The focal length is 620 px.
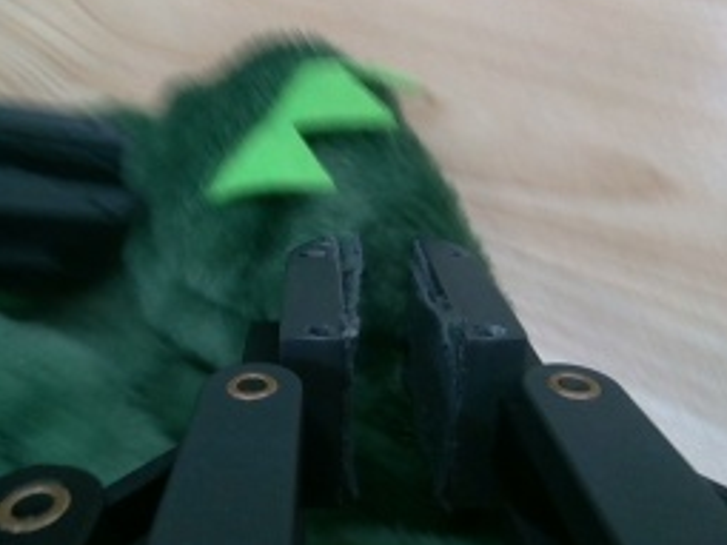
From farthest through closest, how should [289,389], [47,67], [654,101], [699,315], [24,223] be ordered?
[47,67] > [654,101] > [699,315] > [24,223] > [289,389]

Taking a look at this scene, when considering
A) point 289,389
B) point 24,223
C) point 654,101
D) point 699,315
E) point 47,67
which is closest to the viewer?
point 289,389

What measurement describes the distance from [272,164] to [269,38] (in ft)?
0.26

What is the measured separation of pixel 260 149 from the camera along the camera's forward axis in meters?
0.09

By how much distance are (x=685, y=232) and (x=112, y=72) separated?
14.3 centimetres

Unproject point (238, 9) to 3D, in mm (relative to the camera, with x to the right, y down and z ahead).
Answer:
(-34, -72, 165)

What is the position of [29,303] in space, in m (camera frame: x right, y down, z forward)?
(-0.054, 0.005, 0.097)

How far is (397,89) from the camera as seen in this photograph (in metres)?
0.14

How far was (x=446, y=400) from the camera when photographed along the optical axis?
7.8cm

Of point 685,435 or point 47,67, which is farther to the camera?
point 47,67

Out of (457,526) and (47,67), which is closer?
(457,526)

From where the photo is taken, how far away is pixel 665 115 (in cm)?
13.0

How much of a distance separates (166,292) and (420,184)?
0.141 ft

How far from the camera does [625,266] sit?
11.7cm

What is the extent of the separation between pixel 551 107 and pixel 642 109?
0.059 feet

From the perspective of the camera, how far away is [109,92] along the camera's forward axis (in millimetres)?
160

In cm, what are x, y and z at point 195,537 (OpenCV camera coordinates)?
(-1.4, 2.2, 5.0)

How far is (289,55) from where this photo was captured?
10.4 centimetres

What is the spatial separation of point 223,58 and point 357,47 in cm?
3.6

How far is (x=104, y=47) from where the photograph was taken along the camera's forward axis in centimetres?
16.8

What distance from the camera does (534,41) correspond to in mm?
144

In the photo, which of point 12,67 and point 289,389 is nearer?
point 289,389

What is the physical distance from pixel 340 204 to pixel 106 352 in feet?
0.14
